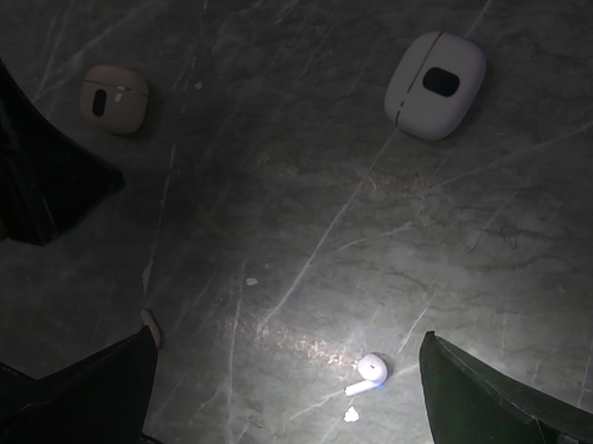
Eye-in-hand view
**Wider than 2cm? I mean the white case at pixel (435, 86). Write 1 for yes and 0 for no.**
1

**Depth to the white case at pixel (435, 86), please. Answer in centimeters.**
About 24.4cm

